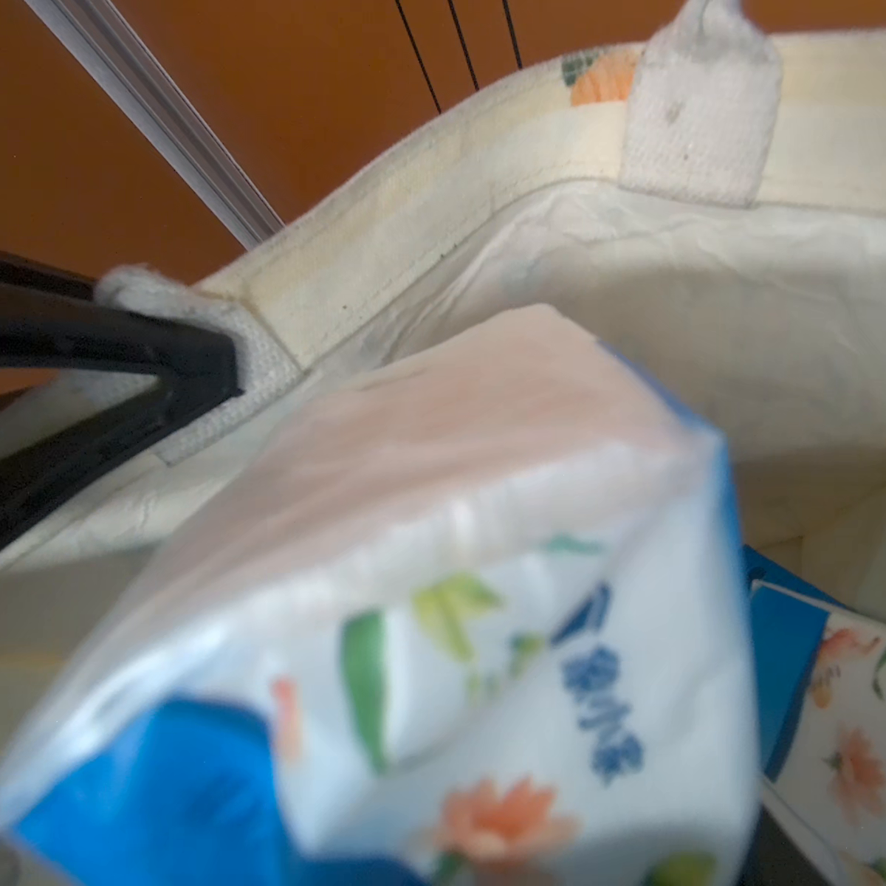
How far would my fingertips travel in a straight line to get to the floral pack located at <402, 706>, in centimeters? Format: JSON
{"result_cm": 5}
